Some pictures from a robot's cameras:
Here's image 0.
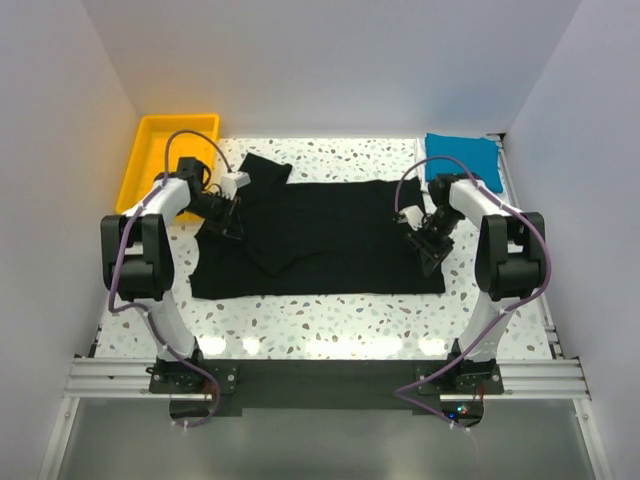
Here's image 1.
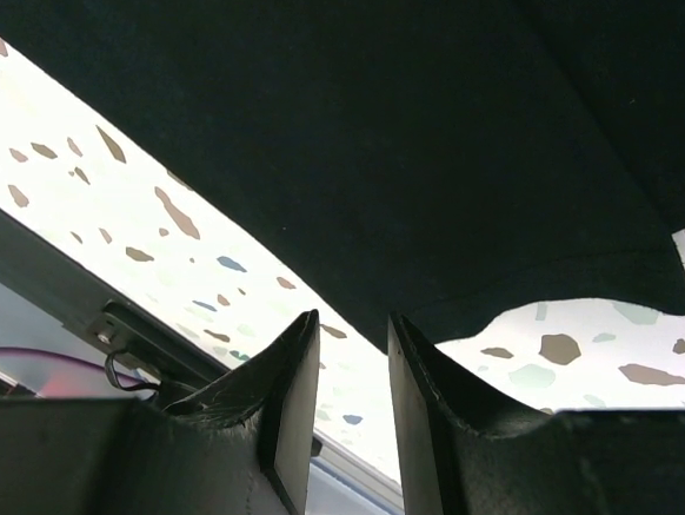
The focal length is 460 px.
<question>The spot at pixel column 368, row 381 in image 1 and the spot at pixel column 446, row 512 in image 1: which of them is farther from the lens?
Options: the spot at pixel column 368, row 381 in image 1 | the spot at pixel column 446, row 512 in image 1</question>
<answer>the spot at pixel column 368, row 381 in image 1</answer>
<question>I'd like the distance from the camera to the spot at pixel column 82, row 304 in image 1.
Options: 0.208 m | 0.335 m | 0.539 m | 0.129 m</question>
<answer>0.335 m</answer>
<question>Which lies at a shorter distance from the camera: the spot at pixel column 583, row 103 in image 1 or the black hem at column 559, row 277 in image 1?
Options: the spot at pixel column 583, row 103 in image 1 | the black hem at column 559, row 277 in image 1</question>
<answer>the spot at pixel column 583, row 103 in image 1</answer>
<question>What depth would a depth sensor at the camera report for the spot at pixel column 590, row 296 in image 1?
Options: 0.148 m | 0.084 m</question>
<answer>0.148 m</answer>
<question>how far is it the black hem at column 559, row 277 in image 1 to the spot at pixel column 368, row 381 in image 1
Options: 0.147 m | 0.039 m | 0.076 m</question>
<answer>0.147 m</answer>
